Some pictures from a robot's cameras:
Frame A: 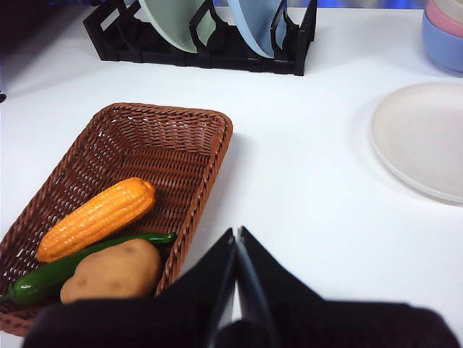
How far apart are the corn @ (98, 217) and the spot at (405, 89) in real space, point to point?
It comes to 42.8 cm.
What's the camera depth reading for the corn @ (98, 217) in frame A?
34.3 cm, roughly.
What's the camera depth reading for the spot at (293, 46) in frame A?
55.8 cm.
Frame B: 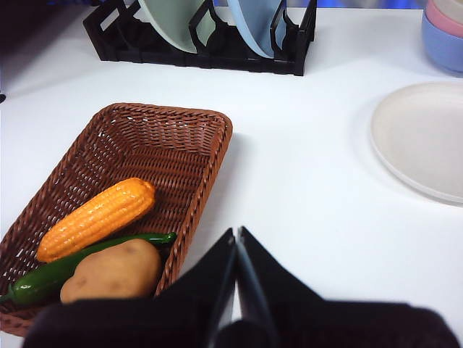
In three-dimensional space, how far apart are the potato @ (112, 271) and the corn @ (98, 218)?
Close to 7.6 cm.
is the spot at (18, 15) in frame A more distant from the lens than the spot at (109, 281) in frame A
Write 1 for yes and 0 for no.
1
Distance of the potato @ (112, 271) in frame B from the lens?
Roughly 28.8 cm.
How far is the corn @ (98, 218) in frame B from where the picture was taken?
Roughly 34.2 cm from the viewpoint.
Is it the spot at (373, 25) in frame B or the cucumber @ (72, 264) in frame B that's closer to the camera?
Pretty sure it's the cucumber @ (72, 264) in frame B.
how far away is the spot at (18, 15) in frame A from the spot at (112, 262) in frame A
Close to 84.7 cm.
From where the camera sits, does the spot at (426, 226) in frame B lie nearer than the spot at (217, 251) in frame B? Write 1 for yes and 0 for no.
0
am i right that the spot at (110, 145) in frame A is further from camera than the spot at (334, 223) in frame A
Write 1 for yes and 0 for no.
1
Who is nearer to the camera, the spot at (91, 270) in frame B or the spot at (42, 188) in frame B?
Closer: the spot at (91, 270) in frame B
